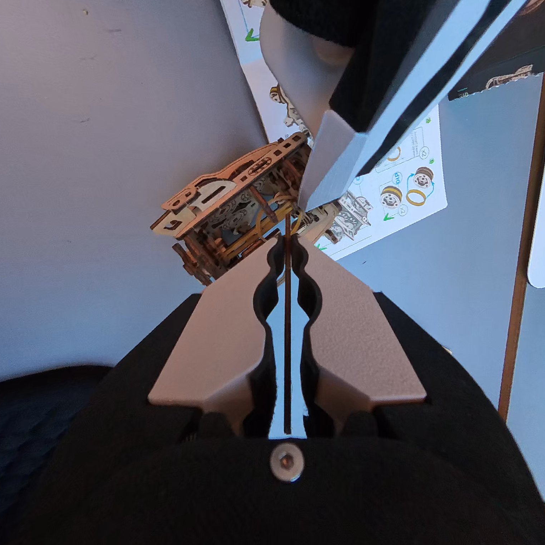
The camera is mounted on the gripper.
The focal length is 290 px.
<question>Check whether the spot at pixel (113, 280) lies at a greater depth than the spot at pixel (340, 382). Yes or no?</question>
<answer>Yes</answer>
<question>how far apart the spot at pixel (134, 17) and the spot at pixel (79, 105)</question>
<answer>5.8 centimetres</answer>
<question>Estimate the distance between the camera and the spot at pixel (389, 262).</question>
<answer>25.4 centimetres</answer>
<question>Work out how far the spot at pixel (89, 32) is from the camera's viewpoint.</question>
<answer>15.9 centimetres</answer>
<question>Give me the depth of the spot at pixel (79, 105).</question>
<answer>16.8 centimetres</answer>
